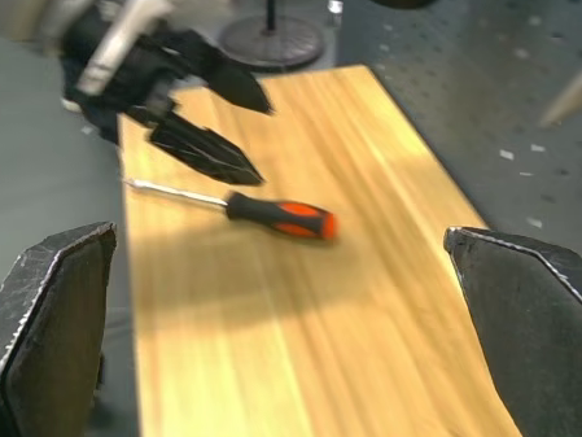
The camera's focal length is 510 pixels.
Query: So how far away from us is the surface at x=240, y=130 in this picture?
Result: 50 cm
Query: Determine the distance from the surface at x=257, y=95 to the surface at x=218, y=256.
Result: 12 cm
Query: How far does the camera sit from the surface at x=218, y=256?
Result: 38 cm
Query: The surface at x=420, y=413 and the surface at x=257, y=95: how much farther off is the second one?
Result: 5 cm
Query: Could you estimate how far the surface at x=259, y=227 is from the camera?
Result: 41 cm
